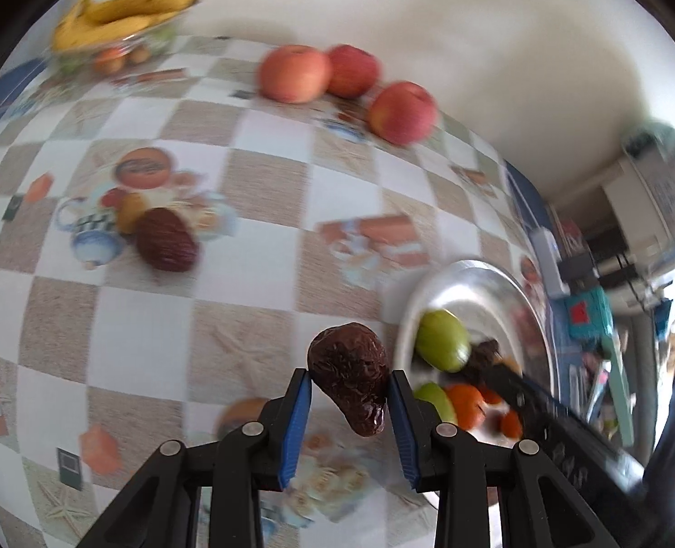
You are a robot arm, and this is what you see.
camera range to the checked tablecloth seen at (150, 329): 132 mm
depth separation the wrinkled dark-brown date seen at (350, 379) to the surface at (506, 340): 145 mm
range to the surface at (254, 146): 201 mm
measured depth of the surface at (474, 150): 377 mm
the surface at (221, 506) camera distance: 41 mm
